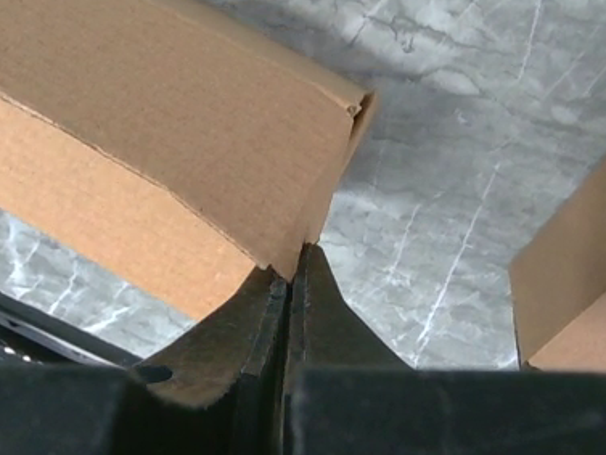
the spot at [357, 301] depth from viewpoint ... 10.9 in
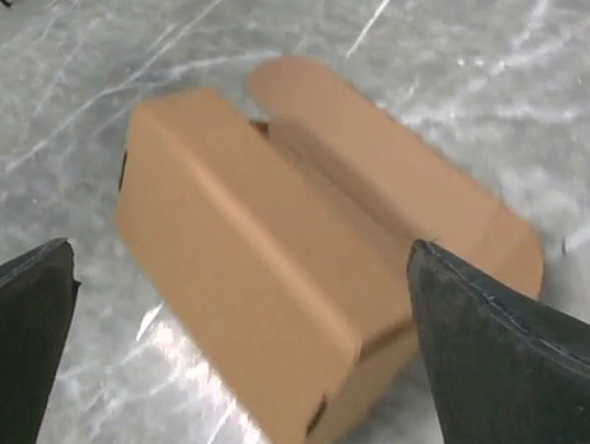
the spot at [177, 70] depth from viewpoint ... 17.4 in
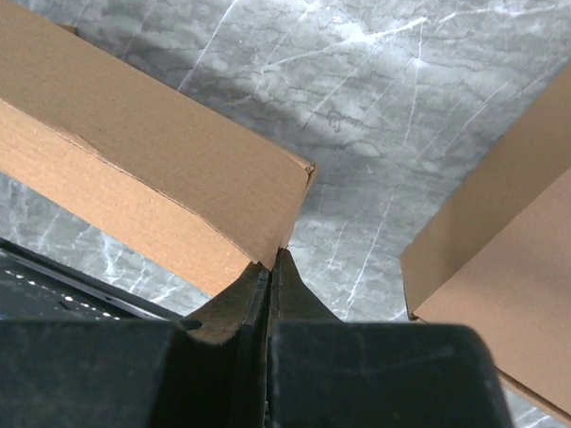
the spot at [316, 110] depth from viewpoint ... 8.8 in
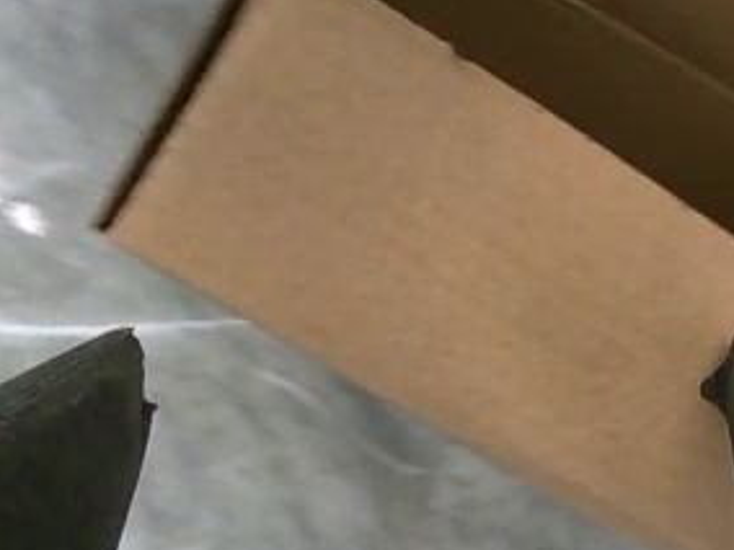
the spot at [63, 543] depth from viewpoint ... 4.9 in
